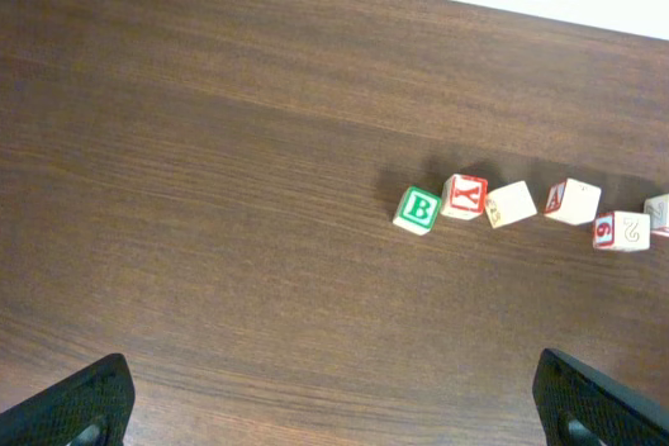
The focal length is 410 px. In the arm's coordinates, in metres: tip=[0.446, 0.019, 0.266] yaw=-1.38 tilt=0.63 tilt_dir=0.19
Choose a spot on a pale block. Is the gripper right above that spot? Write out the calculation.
Pale block: pixel (508, 202)
Spot straight below the gripper: (332, 320)
Error right in the image: about 0.149 m
Error up in the image: about 0.103 m
Image right, in the arm's axes = (cos(yaw), sin(yaw)) = (cos(-1.38), sin(-1.38)) = (0.190, -0.982)
Image up, in the arm's axes = (-sin(yaw), cos(yaw)) = (0.982, 0.190)
Move = error right * image right + error up * image up = 0.149 * (0.190, -0.982) + 0.103 * (0.982, 0.190) = (0.129, -0.127) m
Target = tip + move = (0.446, 0.019) + (0.129, -0.127) = (0.575, -0.108) m
Distance to move = sqrt(0.129^2 + (-0.127)^2) = 0.181 m
Lined up (within 0.02 m)? 0.181 >= 0.02, so no
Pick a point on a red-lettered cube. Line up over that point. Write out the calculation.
Red-lettered cube: pixel (464, 189)
Spot straight below the gripper: (332, 320)
Error right in the image: about 0.111 m
Error up in the image: about 0.113 m
Image right, in the arm's axes = (cos(yaw), sin(yaw)) = (cos(-1.38), sin(-1.38)) = (0.190, -0.982)
Image up, in the arm's axes = (-sin(yaw), cos(yaw)) = (0.982, 0.190)
Move = error right * image right + error up * image up = 0.111 * (0.190, -0.982) + 0.113 * (0.982, 0.190) = (0.132, -0.088) m
Target = tip + move = (0.446, 0.019) + (0.132, -0.088) = (0.578, -0.069) m
Distance to move = sqrt(0.132^2 + (-0.088)^2) = 0.159 m
Lined up to begin with (within 0.02 m)? 0.159 >= 0.02, so no
